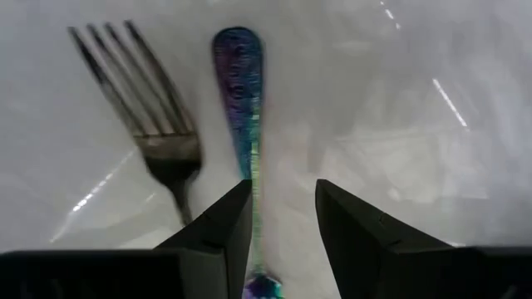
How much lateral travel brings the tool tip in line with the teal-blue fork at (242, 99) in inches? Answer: 0.7 to the left
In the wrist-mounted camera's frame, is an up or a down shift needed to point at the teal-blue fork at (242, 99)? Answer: up
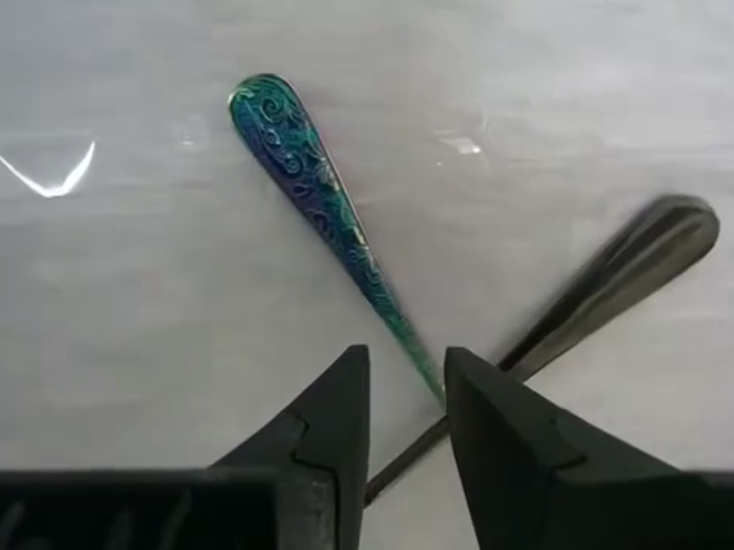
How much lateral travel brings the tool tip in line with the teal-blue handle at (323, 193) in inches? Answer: 0.8 to the left
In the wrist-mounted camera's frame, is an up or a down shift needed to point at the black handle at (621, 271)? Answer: up
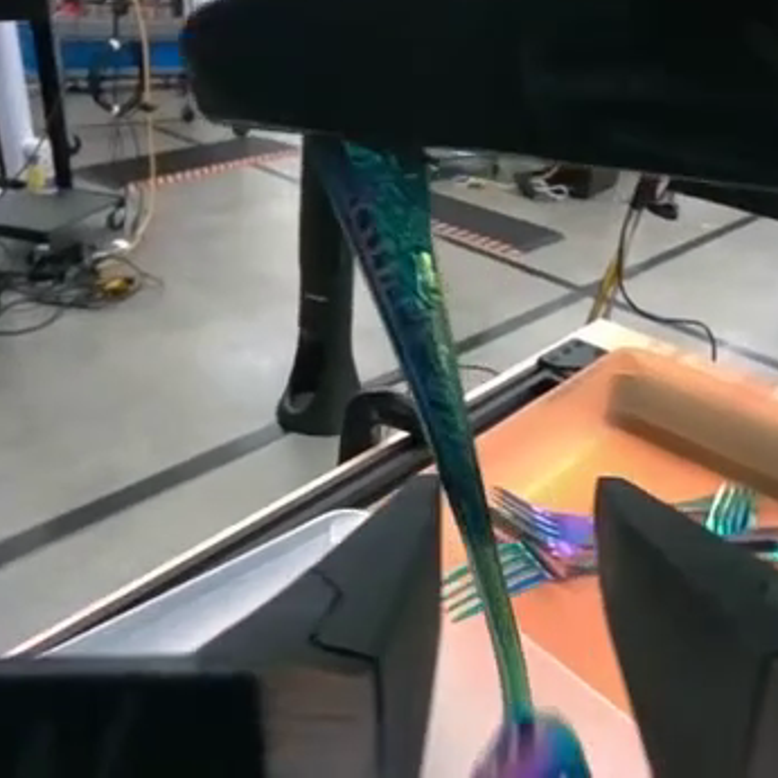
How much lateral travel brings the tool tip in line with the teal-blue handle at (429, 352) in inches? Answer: 0.5 to the left
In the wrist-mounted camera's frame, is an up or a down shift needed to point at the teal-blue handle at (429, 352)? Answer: up
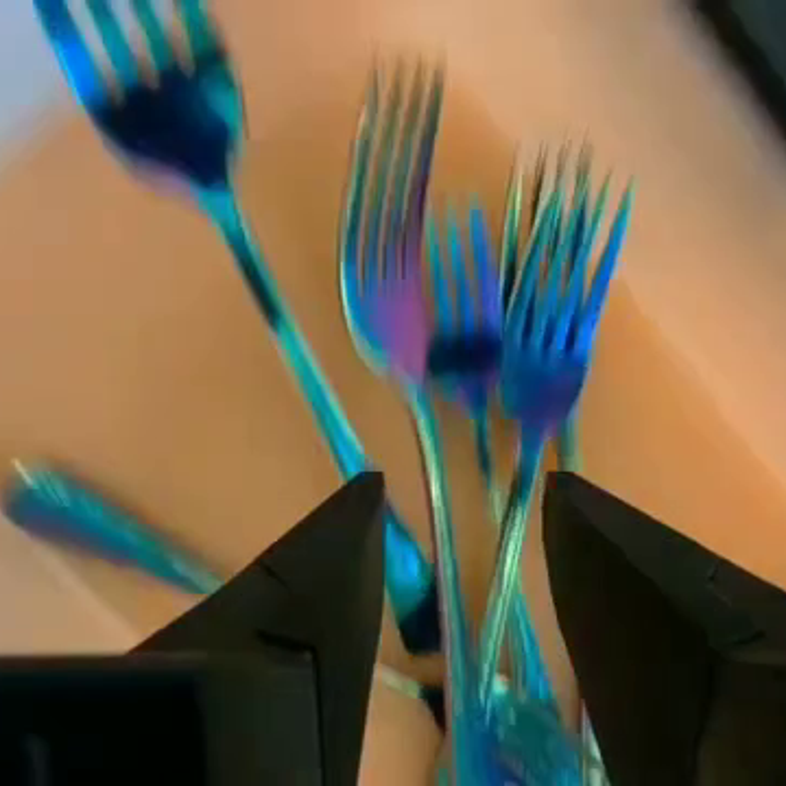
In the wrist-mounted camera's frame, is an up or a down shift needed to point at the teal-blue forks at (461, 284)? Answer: up
